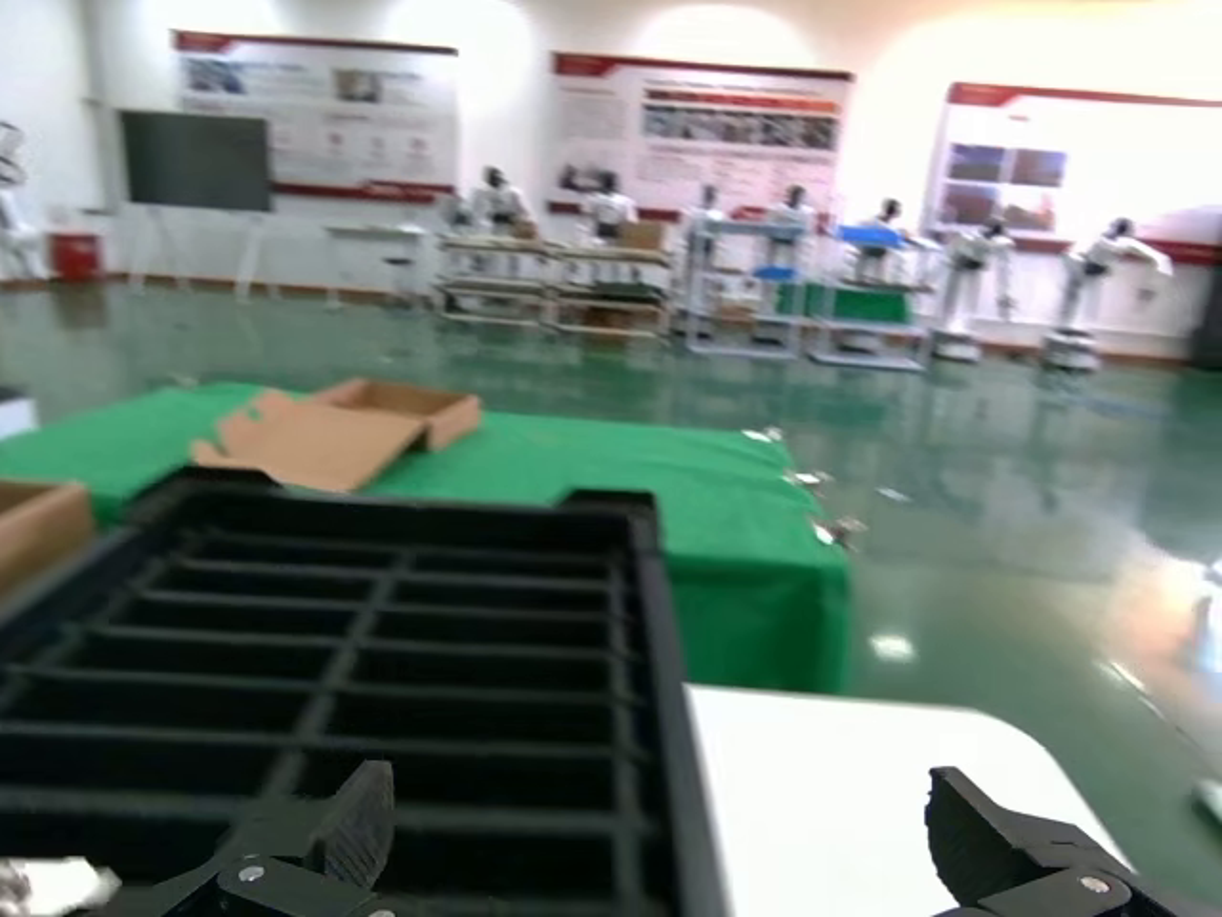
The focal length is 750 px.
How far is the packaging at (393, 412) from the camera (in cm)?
127.5
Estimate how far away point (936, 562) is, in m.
2.732
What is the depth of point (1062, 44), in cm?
586.4
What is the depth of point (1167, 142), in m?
5.863
